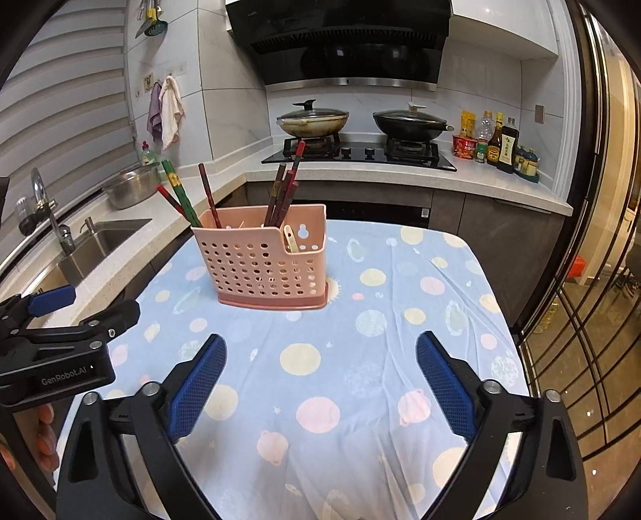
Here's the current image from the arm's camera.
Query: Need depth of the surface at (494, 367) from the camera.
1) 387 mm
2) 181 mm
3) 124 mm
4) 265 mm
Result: 4
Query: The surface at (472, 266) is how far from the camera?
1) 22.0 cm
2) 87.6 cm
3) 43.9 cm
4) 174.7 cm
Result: 3
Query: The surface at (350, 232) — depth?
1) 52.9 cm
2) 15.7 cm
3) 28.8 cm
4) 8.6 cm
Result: 1
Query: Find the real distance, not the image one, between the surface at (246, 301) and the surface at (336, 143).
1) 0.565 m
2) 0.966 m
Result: 2
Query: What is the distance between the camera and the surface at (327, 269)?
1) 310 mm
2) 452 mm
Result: 2
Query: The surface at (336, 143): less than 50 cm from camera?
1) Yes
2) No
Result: 2
